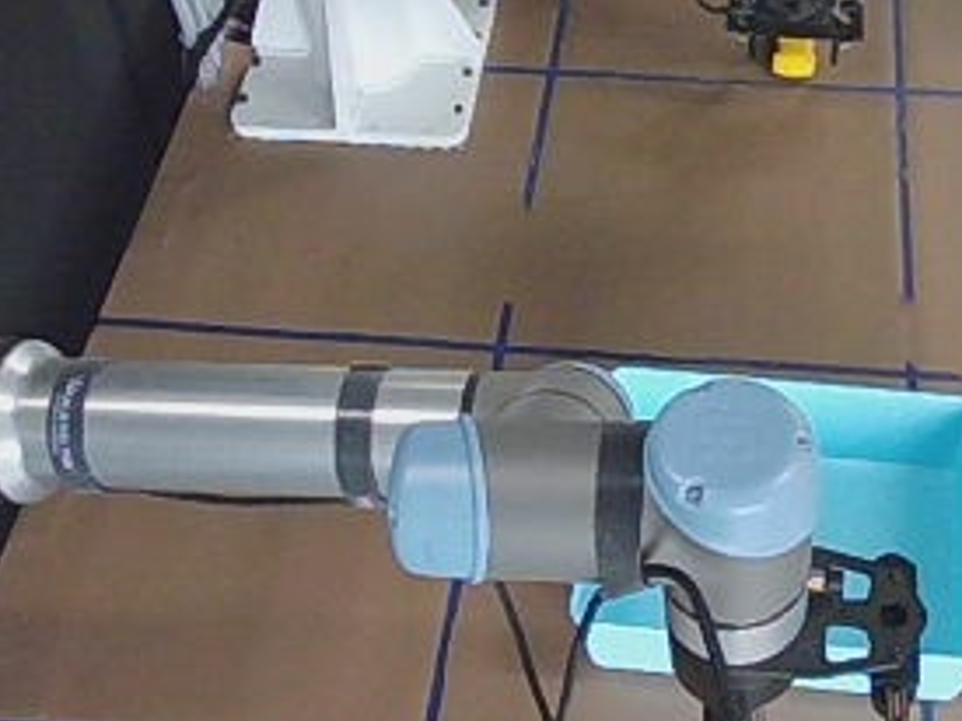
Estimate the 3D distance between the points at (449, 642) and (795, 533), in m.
0.58
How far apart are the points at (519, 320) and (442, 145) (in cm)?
26.5
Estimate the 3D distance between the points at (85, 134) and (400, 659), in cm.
75.0
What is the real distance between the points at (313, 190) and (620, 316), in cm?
37.4
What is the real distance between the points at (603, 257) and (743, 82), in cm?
30.4
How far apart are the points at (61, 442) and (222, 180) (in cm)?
73.1
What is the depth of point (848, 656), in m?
0.66
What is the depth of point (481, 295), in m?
1.29
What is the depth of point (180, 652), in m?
1.07
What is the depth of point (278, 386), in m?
0.72
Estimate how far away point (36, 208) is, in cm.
132.7
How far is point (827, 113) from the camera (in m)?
1.44
